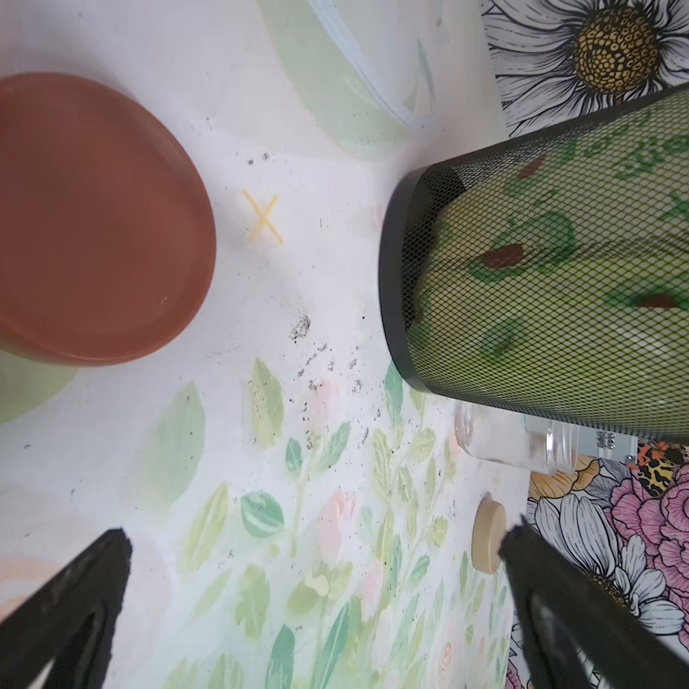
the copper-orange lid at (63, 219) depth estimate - 10.8 centimeters
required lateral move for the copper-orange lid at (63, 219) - Left
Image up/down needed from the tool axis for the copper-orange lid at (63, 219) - Up
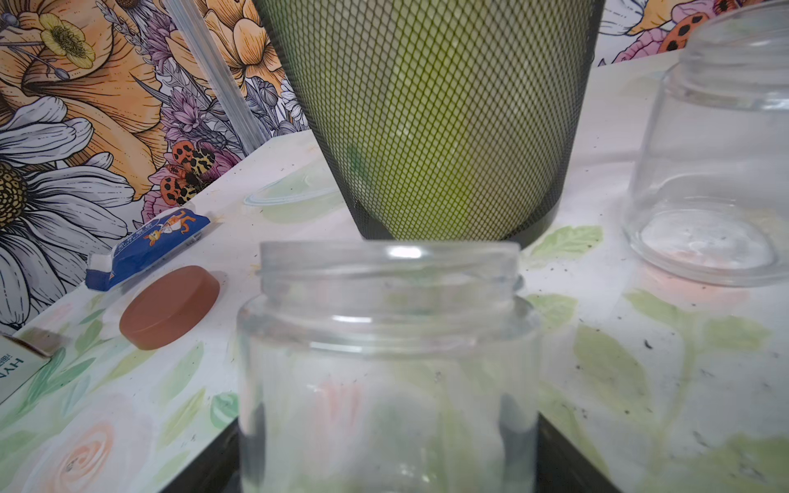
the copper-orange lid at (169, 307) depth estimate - 23.9 centimeters
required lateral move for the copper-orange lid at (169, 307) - Left
